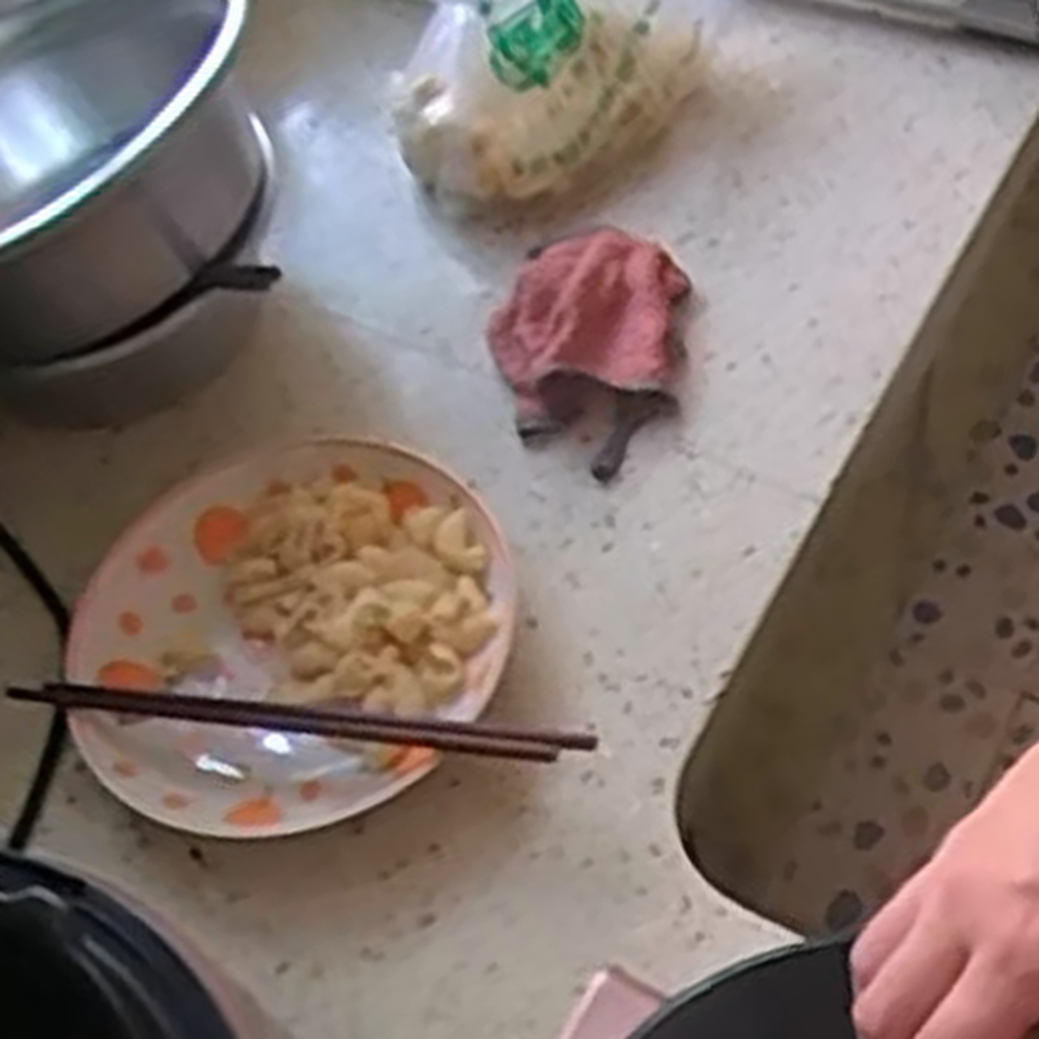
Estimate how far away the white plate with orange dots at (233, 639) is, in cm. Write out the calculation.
Endpoints: (67, 639), (513, 639)
True size ≈ 20.5 cm
Size in pixels = 513 - 67 = 446 px
Focal length ≈ 1570 px
Depth = focal length * true size / size in pixels = 1570 * 20.5 / 446 = 72.2 cm
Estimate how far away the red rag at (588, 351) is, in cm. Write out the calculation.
Endpoints: (604, 226), (604, 484)
True size ≈ 13.2 cm
Size in pixels = 484 - 226 = 258 px
Depth = focal length * true size / size in pixels = 1570 * 13.2 / 258 = 80.3 cm
